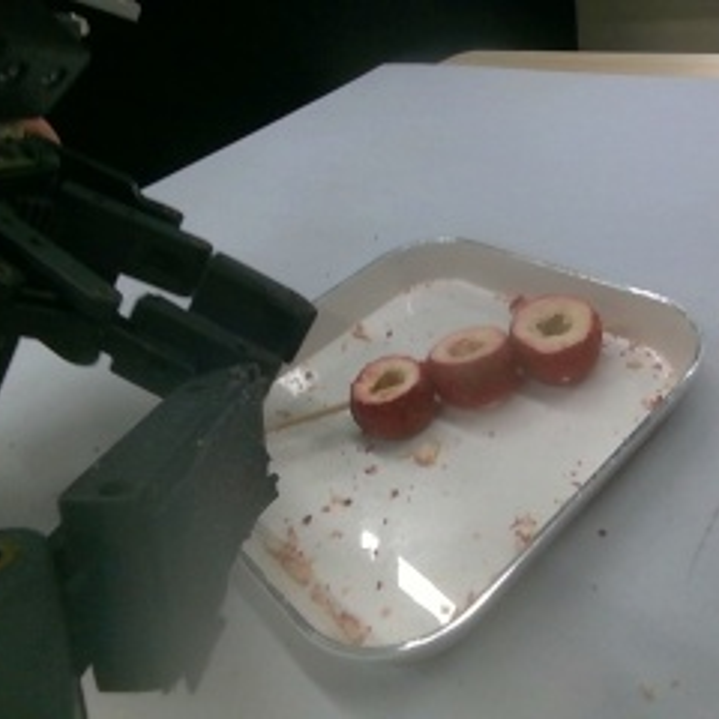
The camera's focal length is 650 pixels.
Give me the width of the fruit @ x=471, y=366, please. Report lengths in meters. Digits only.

0.027

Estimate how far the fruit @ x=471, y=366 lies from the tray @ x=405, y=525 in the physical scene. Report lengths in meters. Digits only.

0.053

